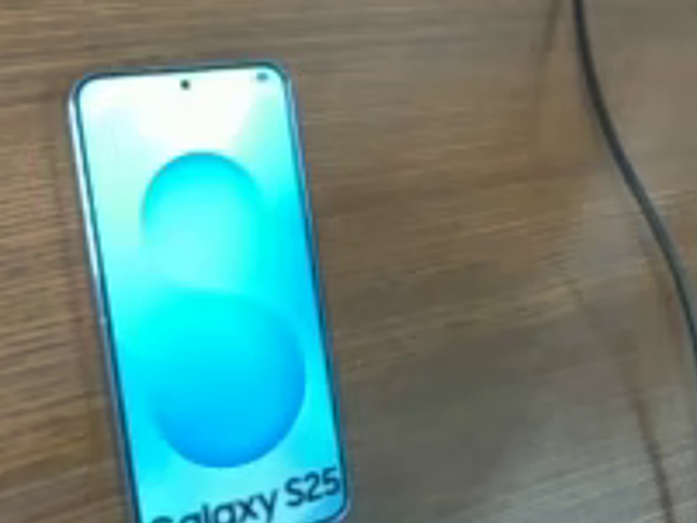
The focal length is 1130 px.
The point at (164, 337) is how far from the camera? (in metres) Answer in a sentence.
From the viewpoint of this photo, the point at (164, 337) is 0.332 metres away.
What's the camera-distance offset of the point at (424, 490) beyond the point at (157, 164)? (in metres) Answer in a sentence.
Measured from the camera, the point at (424, 490) sits behind the point at (157, 164) by 0.053 metres.
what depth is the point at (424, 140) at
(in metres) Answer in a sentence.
The point at (424, 140) lies at roughly 0.391 metres from the camera.
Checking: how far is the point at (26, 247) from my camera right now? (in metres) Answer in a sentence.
Seen from the camera, the point at (26, 247) lies at a depth of 0.321 metres.
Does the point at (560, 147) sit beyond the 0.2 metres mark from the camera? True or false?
True.
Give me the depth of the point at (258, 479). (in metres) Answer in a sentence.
The camera is separated from the point at (258, 479) by 0.345 metres.
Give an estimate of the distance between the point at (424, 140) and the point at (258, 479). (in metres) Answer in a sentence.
Going straight from the point at (424, 140) to the point at (258, 479) covers 0.129 metres.
